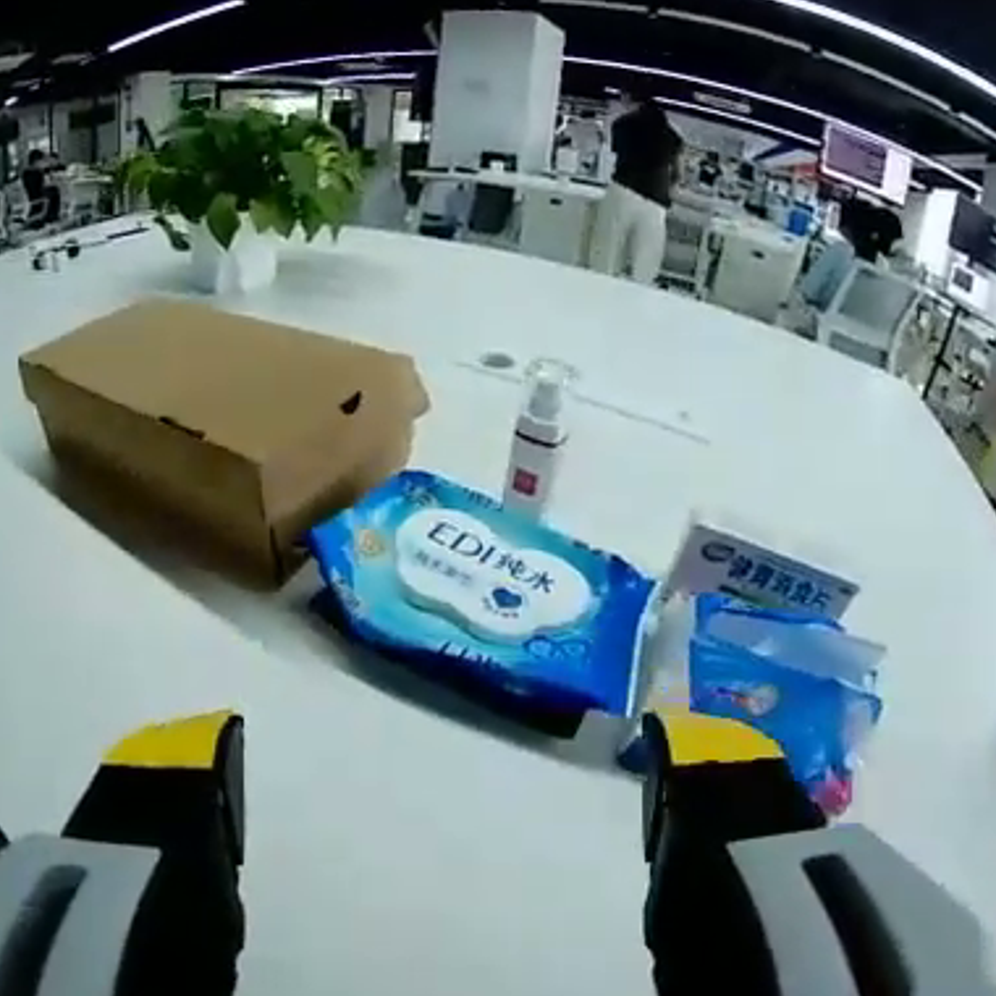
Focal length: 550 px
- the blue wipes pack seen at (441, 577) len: 0.172 m
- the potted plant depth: 0.639 m
